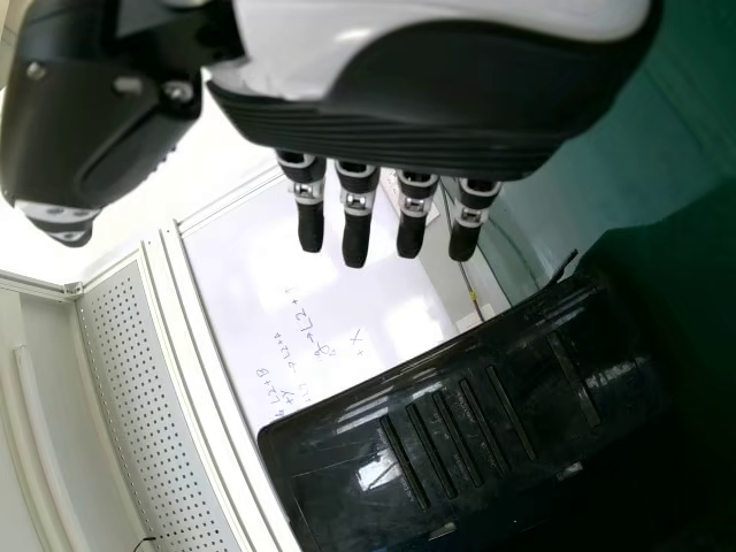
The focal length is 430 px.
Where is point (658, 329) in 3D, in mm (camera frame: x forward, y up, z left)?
(247, -39, -167)

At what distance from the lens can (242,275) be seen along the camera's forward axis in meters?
0.822

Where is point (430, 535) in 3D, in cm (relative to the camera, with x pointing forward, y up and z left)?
(24.7, -17.2, -2.0)

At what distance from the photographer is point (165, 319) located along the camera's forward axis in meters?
0.826

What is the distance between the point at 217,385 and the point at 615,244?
0.779 m

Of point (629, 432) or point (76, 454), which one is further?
point (76, 454)

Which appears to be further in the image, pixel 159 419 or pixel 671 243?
pixel 159 419

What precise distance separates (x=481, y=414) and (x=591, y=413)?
2.77 inches

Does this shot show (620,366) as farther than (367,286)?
No

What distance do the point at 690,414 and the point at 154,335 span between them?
3.055 feet

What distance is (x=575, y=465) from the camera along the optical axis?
247 mm

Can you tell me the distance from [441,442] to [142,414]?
32.89 inches

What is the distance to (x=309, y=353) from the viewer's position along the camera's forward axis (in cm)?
78.7

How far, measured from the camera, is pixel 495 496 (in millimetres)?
246

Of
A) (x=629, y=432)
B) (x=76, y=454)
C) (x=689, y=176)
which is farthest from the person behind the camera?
(x=76, y=454)

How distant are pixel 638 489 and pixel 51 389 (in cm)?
102.1

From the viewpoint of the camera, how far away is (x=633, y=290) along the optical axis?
261 mm

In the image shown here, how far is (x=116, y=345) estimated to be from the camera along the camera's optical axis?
2.770 ft

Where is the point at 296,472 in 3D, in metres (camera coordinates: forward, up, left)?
(0.262, -0.134, 0.068)

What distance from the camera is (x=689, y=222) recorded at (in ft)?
0.555

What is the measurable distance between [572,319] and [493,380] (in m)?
0.063

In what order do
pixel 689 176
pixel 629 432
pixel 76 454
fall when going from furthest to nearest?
pixel 76 454
pixel 629 432
pixel 689 176

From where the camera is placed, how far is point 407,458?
256 mm
